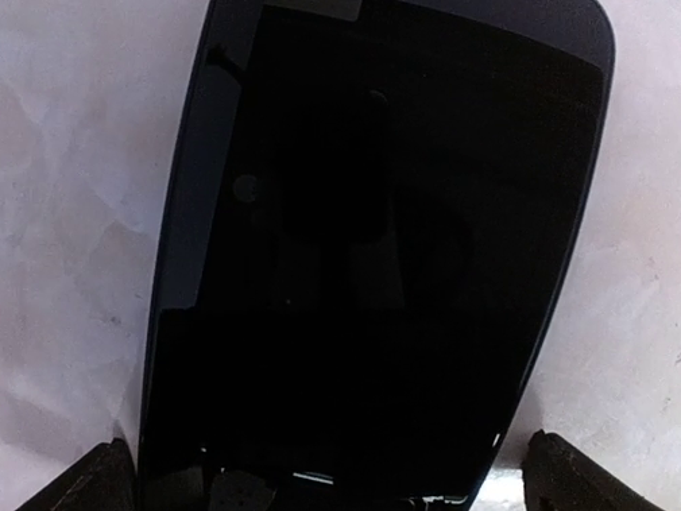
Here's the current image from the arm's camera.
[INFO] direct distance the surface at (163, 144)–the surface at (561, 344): 0.090 meters.
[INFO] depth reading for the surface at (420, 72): 0.080 meters.
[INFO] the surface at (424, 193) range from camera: 0.085 meters.
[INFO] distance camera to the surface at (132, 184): 0.083 meters.
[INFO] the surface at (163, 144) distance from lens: 0.082 meters.
